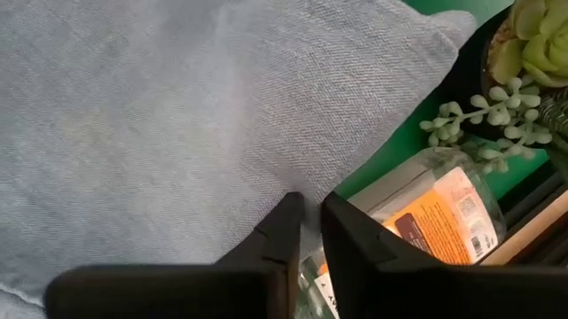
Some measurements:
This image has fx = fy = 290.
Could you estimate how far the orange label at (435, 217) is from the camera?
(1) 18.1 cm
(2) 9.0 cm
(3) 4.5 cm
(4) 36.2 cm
1
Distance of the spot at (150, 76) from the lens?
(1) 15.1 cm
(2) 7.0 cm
1
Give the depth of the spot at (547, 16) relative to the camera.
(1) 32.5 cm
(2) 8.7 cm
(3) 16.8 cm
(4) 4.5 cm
3
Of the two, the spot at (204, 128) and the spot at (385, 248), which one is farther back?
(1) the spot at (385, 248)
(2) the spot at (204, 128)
2
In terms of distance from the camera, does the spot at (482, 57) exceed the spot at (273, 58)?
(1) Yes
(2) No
1
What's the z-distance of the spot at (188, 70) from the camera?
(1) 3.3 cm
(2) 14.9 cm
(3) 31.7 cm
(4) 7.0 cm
2
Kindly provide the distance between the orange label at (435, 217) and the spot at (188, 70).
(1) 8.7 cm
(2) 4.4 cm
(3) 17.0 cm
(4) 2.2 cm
3
